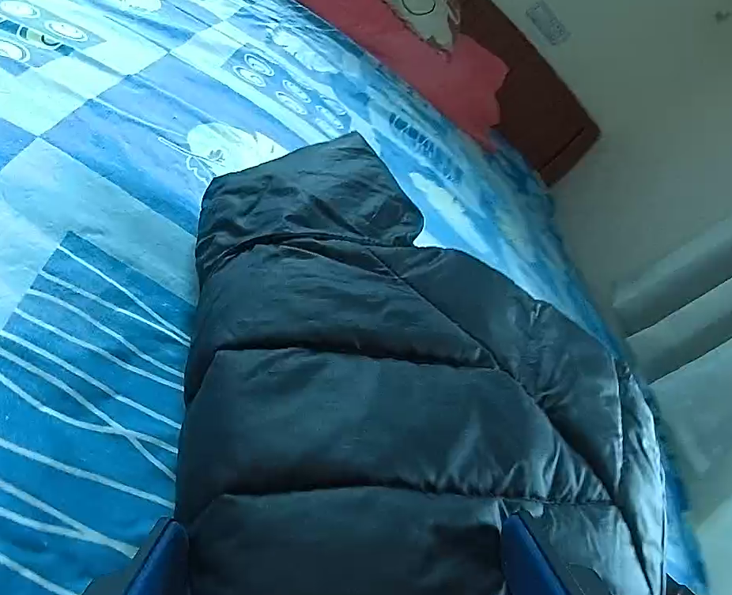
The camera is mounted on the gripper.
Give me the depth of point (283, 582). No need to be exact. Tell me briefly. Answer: Seen from the camera, point (283, 582) lies at a depth of 4 in.
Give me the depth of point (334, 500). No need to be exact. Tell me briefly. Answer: Seen from the camera, point (334, 500) lies at a depth of 4 in.
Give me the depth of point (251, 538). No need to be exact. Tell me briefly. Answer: Seen from the camera, point (251, 538) lies at a depth of 4 in.
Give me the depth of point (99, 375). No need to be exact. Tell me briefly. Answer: Seen from the camera, point (99, 375) lies at a depth of 6 in.
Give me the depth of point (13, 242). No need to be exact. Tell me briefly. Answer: Seen from the camera, point (13, 242) lies at a depth of 6 in.
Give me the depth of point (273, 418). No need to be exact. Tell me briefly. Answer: Seen from the camera, point (273, 418) lies at a depth of 5 in.
